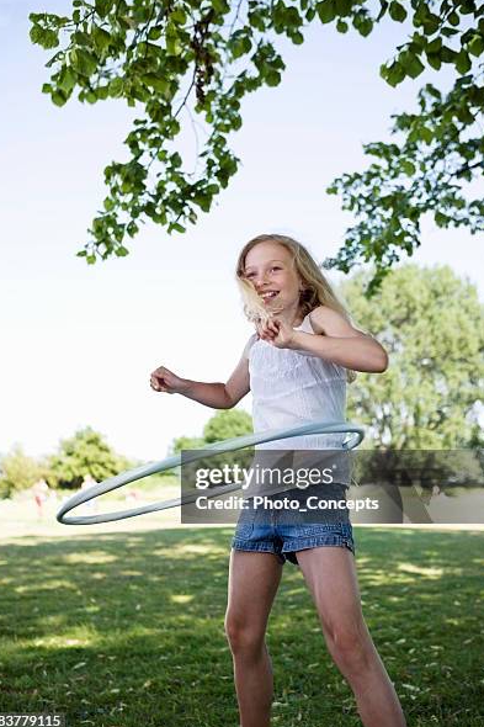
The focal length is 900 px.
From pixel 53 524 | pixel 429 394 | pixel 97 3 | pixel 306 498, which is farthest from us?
pixel 429 394

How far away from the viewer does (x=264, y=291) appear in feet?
10.9

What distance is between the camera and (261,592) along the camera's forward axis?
3.11 meters

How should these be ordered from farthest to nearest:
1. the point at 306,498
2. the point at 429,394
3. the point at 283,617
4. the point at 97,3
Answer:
the point at 429,394 → the point at 283,617 → the point at 97,3 → the point at 306,498

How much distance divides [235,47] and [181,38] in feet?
2.56

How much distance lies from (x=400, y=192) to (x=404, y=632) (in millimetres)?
3716

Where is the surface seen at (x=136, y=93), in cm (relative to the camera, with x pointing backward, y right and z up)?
(-513, -61, 155)

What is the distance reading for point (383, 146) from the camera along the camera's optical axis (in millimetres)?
8319

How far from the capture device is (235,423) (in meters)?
43.9

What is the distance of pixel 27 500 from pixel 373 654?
31.4 metres

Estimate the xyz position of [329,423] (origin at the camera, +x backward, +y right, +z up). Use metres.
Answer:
(-3.02, 0.29, -0.20)

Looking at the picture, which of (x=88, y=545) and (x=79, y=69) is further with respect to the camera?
(x=88, y=545)

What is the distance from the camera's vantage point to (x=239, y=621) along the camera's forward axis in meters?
3.14

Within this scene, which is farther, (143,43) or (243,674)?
(143,43)

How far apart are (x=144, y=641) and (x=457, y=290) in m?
35.5

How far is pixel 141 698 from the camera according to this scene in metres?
4.96

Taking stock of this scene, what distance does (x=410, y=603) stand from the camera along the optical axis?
28.5 ft

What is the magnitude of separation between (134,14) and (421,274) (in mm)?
36713

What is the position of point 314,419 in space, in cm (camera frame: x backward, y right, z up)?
(-319, 26, -20)

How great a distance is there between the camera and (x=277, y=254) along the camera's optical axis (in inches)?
132

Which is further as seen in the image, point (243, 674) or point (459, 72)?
point (459, 72)

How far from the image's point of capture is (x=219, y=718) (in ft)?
14.9

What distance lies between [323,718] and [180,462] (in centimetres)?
202
